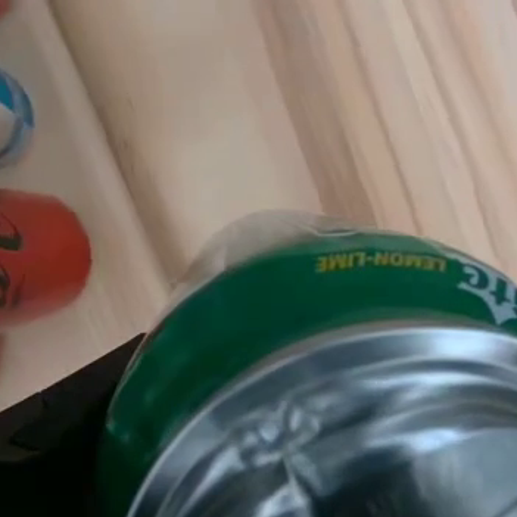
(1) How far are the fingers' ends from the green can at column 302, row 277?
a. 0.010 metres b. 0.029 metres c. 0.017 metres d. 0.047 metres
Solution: d. 0.047 metres
